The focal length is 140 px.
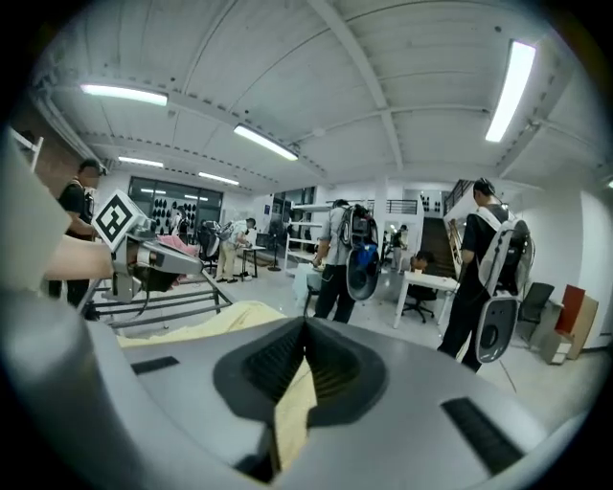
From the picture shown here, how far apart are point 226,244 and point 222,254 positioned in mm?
261

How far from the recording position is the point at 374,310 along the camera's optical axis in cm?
226.6

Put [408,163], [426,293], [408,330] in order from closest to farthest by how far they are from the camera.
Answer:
1. [408,330]
2. [426,293]
3. [408,163]

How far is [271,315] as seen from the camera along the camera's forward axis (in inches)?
13.85

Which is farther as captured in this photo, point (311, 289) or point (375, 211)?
point (375, 211)

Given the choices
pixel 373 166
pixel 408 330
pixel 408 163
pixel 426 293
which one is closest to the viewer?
pixel 408 330

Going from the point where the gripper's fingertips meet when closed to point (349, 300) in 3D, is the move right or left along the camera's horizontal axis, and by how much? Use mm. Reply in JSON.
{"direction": "right", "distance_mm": 421}

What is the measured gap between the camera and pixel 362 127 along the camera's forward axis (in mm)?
1757

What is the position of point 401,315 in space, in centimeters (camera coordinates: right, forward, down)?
(158.8, 208.6, 117.1)

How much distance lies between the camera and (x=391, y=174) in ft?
8.59

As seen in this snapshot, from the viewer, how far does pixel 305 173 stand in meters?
3.84

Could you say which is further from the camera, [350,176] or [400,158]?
[350,176]

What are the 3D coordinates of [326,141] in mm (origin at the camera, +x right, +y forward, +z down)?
(307, 2264, -1940)

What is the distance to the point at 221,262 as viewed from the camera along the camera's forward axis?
2.86 metres

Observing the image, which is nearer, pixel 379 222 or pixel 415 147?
pixel 415 147

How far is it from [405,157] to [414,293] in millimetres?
2541

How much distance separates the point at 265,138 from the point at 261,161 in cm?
163.1

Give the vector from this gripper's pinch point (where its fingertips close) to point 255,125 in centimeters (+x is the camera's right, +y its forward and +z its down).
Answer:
(-90.2, 180.3, -210.2)

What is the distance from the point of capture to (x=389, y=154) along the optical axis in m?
2.30

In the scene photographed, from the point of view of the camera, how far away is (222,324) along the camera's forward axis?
10.55 inches

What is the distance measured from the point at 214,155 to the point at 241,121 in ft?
5.78

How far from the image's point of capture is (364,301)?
2.61 meters

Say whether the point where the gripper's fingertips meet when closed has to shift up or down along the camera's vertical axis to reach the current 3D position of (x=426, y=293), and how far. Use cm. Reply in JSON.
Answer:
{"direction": "down", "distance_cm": 70.7}

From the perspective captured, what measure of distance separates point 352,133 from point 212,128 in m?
2.49

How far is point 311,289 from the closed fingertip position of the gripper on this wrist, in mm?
1780

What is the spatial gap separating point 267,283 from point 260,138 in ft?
9.12

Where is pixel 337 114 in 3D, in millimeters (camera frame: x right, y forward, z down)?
(399, 1578, -1878)
